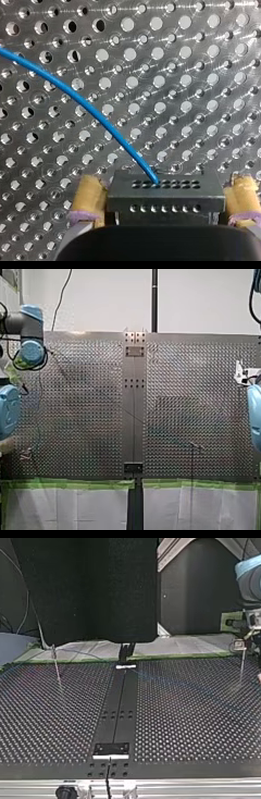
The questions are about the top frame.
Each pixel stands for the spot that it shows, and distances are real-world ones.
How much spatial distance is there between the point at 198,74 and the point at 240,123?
0.172 ft

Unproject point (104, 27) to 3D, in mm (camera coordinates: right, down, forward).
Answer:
(-18, -72, 236)

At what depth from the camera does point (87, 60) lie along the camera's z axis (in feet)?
0.800

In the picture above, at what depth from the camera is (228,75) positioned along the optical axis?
9.52 inches

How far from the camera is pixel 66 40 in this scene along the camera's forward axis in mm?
241

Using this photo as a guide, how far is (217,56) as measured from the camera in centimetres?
23.7

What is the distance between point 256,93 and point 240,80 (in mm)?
16

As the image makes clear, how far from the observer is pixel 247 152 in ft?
0.847

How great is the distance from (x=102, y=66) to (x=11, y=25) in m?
0.068

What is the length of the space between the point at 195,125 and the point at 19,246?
18.6 cm

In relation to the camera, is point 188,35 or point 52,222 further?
point 52,222

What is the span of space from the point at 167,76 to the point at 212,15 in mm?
53

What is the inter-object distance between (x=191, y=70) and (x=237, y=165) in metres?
0.088

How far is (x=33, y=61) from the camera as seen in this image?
247 millimetres

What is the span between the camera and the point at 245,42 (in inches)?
9.23

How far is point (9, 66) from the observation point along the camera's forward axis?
250 mm

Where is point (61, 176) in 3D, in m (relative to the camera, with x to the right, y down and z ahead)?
(-0.056, 0.038, 0.273)

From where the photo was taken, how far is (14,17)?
24.0cm

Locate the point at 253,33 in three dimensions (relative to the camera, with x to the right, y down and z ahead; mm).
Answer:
(89, -71, 233)
